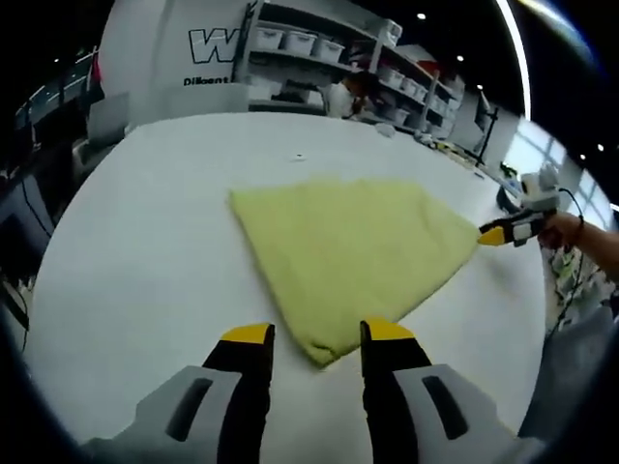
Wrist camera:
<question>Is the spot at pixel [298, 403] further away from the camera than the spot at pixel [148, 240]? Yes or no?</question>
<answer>No</answer>
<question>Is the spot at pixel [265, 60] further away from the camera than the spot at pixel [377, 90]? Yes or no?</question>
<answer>Yes</answer>
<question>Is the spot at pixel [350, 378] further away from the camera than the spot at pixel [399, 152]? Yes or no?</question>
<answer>No</answer>
